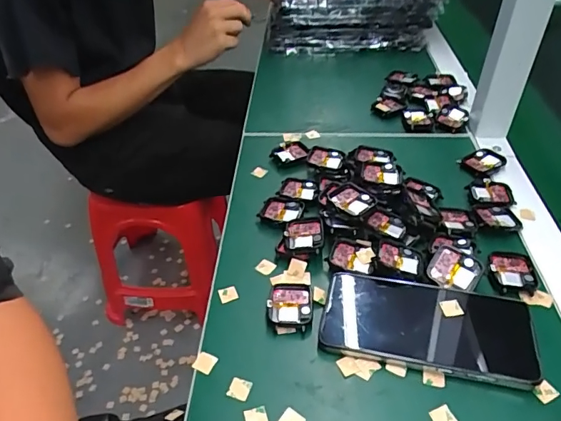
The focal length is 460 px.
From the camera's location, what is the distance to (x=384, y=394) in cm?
33.9

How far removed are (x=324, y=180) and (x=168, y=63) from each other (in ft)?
1.338

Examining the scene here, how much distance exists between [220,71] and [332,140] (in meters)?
0.442

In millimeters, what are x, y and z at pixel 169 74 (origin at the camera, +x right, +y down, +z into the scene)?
(-185, -227, 768)

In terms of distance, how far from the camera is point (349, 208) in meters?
0.447

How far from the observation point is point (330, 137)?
596mm

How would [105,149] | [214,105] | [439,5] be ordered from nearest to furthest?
[439,5], [105,149], [214,105]

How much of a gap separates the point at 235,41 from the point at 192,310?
2.315 feet

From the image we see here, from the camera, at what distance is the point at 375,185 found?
1.546 feet

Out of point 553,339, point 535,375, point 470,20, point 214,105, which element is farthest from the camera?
point 470,20

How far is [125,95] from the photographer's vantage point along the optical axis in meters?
0.788

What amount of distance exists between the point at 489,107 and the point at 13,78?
703 mm

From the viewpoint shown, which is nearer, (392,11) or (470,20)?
(392,11)

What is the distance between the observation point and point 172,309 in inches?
47.25

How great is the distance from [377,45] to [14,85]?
0.620 meters

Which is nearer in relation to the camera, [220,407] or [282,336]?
[220,407]

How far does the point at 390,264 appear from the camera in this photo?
406 millimetres

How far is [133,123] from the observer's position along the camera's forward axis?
916 millimetres

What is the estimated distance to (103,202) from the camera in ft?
3.339

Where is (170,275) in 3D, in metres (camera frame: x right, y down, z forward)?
(-0.330, 0.195, 1.374)

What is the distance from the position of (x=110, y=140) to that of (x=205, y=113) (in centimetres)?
19.0

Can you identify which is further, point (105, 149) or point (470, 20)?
point (470, 20)

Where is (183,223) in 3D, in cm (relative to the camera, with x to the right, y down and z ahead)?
(-22.2, 3.0, 104.6)
